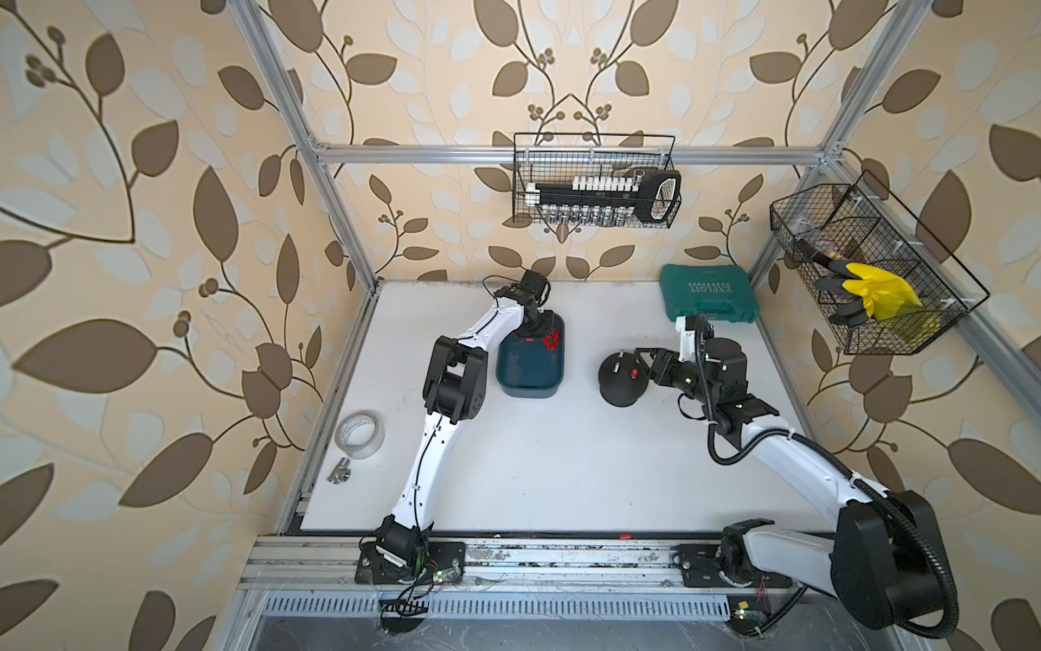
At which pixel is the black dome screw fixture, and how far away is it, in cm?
(617, 379), 90.3 cm
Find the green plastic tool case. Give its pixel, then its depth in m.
(720, 292), 1.137 m
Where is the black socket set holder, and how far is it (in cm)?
(608, 199), 86.0 cm
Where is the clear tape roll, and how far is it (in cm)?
(360, 433), 92.4 cm
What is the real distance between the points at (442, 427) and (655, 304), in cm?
75.3
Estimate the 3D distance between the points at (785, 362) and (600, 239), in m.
0.617
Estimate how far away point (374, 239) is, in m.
1.149
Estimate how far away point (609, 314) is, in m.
1.167
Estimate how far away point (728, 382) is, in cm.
64.8
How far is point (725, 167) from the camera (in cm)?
98.2
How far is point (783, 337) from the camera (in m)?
1.137
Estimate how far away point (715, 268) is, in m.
1.194
